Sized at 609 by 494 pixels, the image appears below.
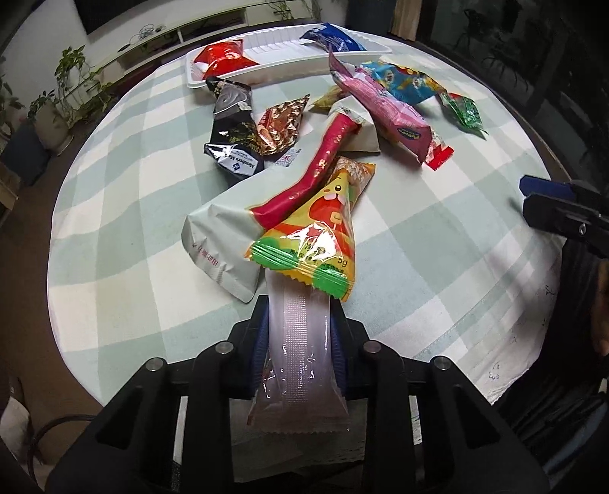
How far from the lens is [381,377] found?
6.2 cm

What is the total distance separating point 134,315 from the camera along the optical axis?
126 mm

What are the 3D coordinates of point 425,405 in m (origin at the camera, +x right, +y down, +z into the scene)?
(0.043, 0.054, 0.056)

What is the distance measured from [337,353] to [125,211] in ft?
0.641

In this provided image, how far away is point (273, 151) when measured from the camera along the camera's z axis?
0.173m

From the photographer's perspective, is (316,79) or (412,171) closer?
(412,171)

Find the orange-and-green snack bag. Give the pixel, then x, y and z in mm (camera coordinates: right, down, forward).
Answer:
[320,236], at (10, -4, 107)

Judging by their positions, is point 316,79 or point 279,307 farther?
point 316,79

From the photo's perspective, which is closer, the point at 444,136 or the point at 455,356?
the point at 455,356

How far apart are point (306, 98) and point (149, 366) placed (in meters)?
0.219

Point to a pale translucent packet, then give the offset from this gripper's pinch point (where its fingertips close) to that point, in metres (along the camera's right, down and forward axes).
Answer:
(299,357), offset (0.001, 0.016, -0.035)

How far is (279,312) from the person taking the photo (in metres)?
0.107

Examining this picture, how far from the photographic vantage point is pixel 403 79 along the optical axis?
0.169 meters

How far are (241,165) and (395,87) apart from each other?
163 mm

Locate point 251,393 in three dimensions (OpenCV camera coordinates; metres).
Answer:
(-0.015, 0.050, 0.066)

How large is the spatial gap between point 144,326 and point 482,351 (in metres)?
0.219

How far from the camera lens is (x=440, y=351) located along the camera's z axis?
10.7 cm

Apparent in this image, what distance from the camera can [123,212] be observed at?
16.2cm

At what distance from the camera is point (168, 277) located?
0.138 metres
